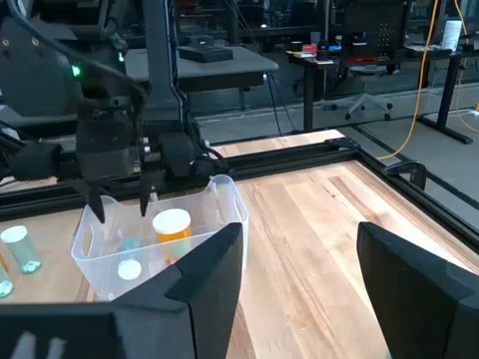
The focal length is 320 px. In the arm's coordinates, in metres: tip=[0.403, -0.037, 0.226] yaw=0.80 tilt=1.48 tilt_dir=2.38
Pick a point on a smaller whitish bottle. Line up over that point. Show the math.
Smaller whitish bottle: at (15, 237)
Where the gripper would land: below the image
Error right in the image ≈ -0.339 m
Error up in the image ≈ 0.231 m
Image right, in the arm's axes = (cos(yaw), sin(yaw)) = (cos(0.80), sin(0.80)) = (0.697, 0.717)
Image up, in the arm's axes = (-sin(yaw), cos(yaw)) = (-0.717, 0.697)
Move = error right × image right + error up × image up = -0.339 × (0.697, 0.717) + 0.231 × (-0.717, 0.697) = (-0.402, -0.082) m
New position = tip + move = (0.403, -0.037) + (-0.402, -0.082) = (0.001, -0.119) m
Distance to move = √((-0.402)² + (-0.082)²) = 0.410 m
Lined up to begin with (within 0.02 m)? 0.410 ≥ 0.02, so no
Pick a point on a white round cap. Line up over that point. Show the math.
White round cap: at (171, 222)
Where the gripper would land: below the image
Error right in the image ≈ -0.146 m
Error up in the image ≈ 0.245 m
Image right, in the arm's axes = (cos(yaw), sin(yaw)) = (cos(0.80), sin(0.80)) = (0.697, 0.717)
Image up, in the arm's axes = (-sin(yaw), cos(yaw)) = (-0.717, 0.697)
Move = error right × image right + error up × image up = -0.146 × (0.697, 0.717) + 0.245 × (-0.717, 0.697) = (-0.277, 0.066) m
New position = tip + move = (0.403, -0.037) + (-0.277, 0.066) = (0.126, 0.029) m
Distance to move = √((-0.277)² + 0.066²) = 0.285 m
Lined up to begin with (within 0.02 m)? 0.285 ≥ 0.02, so no
